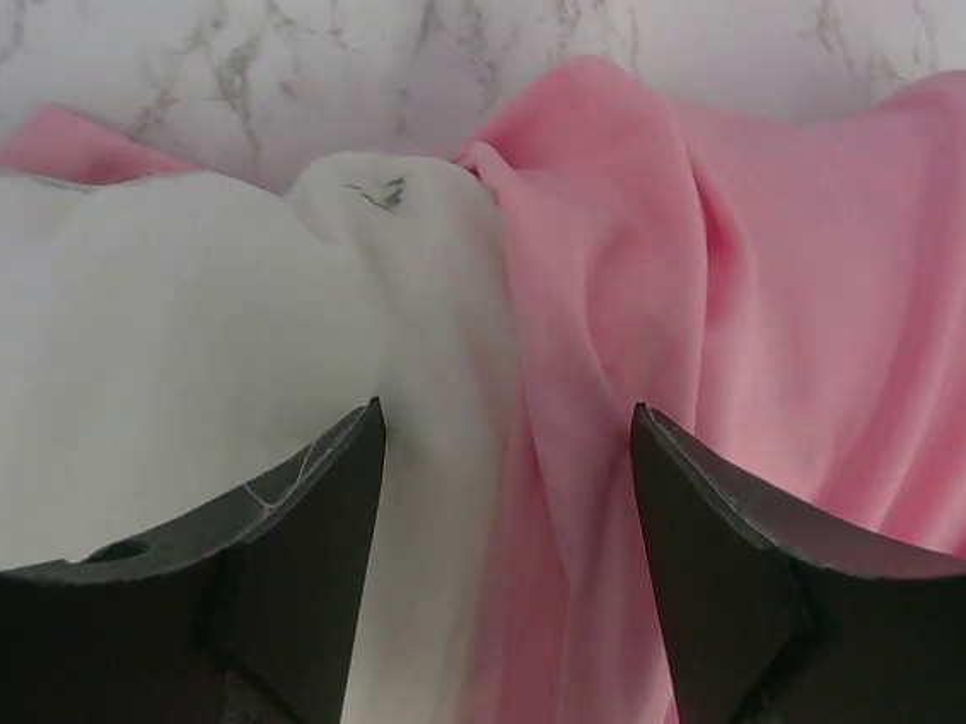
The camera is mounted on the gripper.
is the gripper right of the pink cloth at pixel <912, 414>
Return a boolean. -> false
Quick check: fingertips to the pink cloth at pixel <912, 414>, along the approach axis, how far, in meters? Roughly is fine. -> 0.03
